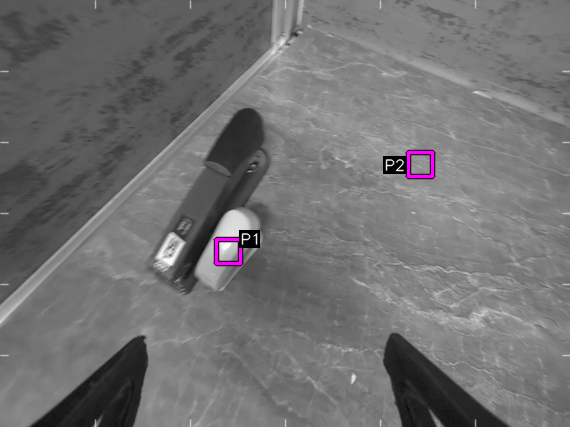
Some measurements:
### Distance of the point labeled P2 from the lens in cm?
27.5 cm

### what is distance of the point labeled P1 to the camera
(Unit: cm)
17.0 cm

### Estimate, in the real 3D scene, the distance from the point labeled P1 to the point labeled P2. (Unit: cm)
22.8 cm

